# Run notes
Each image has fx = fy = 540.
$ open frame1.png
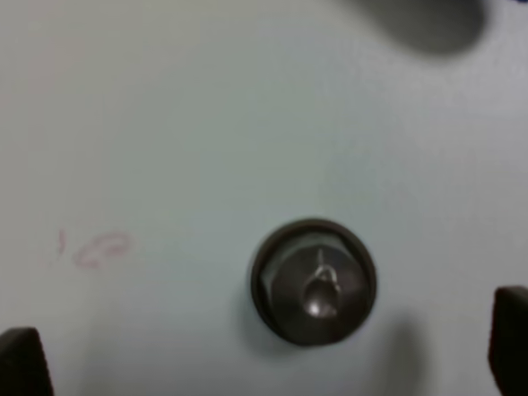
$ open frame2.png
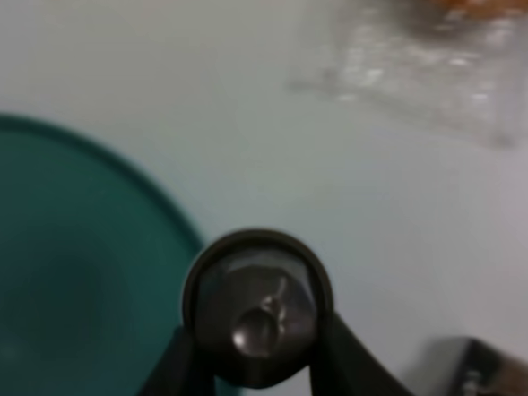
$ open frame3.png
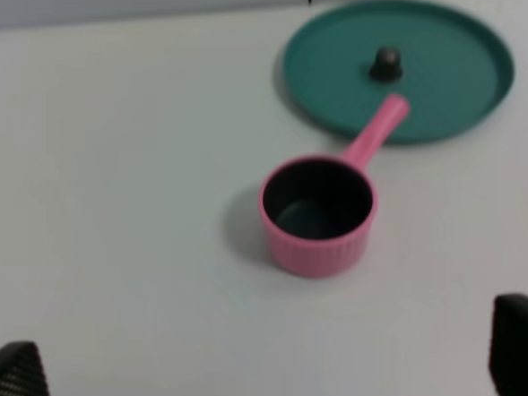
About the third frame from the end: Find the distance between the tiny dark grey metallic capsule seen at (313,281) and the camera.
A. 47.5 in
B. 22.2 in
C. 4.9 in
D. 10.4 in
C
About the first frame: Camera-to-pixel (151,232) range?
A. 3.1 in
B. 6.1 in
B
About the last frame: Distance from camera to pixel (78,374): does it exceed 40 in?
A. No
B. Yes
A
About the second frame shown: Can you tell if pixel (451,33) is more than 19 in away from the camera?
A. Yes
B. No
B
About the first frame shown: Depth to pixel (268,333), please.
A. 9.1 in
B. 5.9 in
B
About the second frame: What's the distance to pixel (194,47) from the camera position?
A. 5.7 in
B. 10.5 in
B
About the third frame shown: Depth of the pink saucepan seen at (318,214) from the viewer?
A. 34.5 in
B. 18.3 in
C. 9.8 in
B
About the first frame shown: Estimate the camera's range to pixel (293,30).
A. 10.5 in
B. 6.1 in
B
